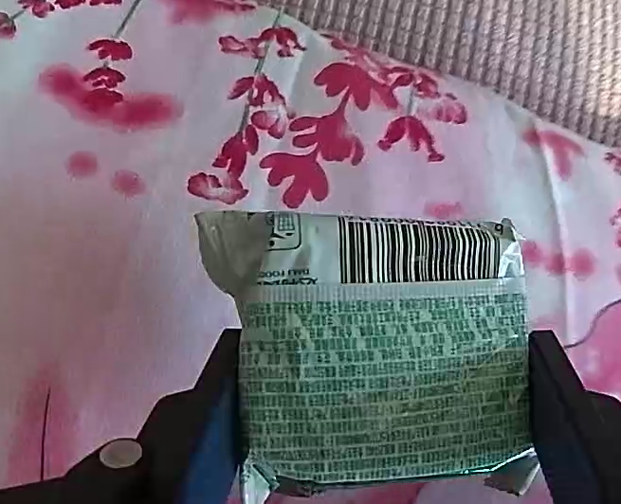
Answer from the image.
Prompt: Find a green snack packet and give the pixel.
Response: column 381, row 378

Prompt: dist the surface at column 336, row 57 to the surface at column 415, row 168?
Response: 5.3 centimetres

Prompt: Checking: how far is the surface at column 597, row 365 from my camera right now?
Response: 18.6 centimetres

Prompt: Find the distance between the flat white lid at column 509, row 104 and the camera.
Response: not in the image

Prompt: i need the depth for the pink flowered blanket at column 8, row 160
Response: 16.6 centimetres

